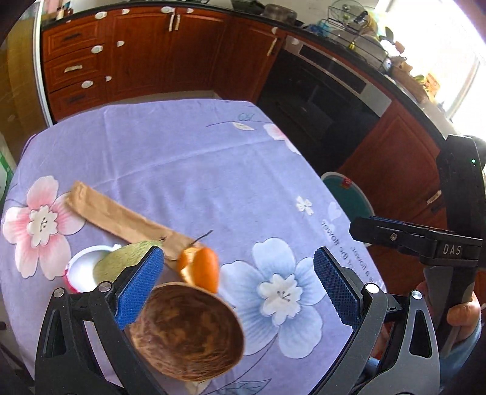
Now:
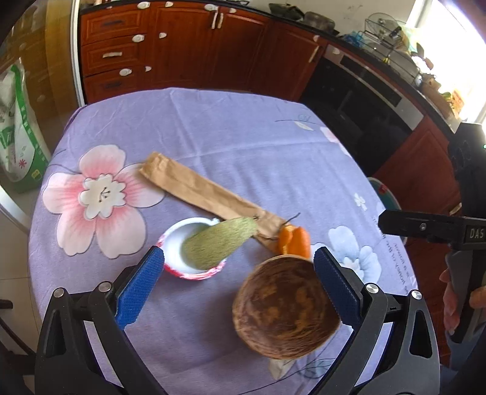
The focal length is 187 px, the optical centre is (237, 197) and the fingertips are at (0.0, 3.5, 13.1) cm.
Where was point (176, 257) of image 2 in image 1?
[86, 280]
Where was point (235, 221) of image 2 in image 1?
[133, 246]
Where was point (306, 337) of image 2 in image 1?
[212, 361]
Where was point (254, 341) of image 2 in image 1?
[157, 359]
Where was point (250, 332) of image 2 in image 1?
[154, 350]
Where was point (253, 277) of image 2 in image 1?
[149, 300]
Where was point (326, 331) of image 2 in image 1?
[231, 359]
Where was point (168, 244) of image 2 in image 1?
[76, 270]
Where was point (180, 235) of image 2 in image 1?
[89, 261]
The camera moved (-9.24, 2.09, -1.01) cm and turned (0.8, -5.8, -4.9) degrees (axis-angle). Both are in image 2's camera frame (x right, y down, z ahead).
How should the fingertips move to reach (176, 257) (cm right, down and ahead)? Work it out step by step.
Same point in image 1: (86, 280)
Lens distortion: too large to triangulate
Depth ≈ 16.1 cm
Right of the camera ≈ -5.7 cm
Down from the camera ≈ 5.6 cm
Offset = (right, down, depth) − fingertips = (-5.7, 5.6, 16.1) − (0.0, 3.5, 13.1) = (-5.7, 2.1, 3.0) cm
Between the fingers? no
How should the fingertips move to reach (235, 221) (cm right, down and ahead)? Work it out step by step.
Same point in image 1: (133, 246)
Lens distortion: too large to triangulate
Depth ≈ 18.5 cm
Right of the camera = (x − centre x) × depth ÷ focal length = (235 − 237) × 18.5 ÷ 187 = -0.2 cm
Down from the camera = (y − centre y) × depth ÷ focal length = (221 − 197) × 18.5 ÷ 187 = 2.4 cm
Offset = (right, down, depth) − fingertips = (-0.2, 2.4, 18.5) − (0.0, 3.5, 13.1) = (-0.2, -1.1, 5.4) cm
Between the fingers? no
